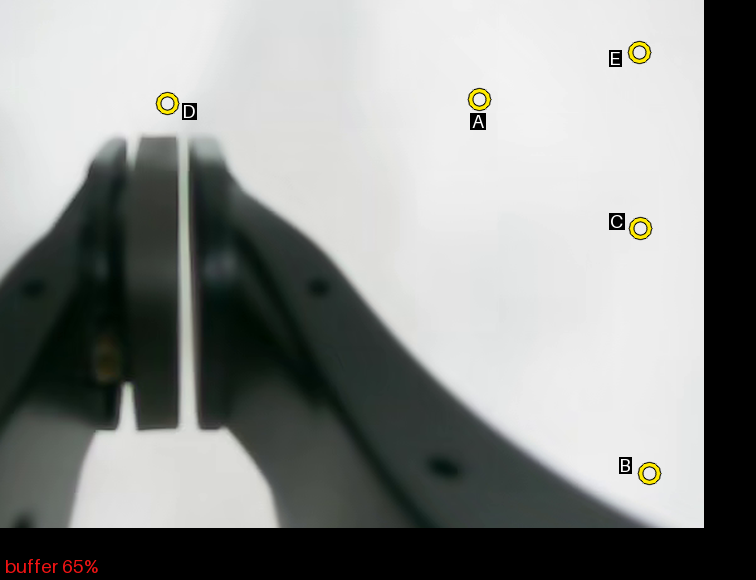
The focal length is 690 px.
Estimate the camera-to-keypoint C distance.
24 cm

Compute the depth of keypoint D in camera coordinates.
21 cm

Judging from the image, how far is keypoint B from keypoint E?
13 cm

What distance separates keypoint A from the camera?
23 cm

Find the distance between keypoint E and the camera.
25 cm

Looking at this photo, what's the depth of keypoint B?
23 cm

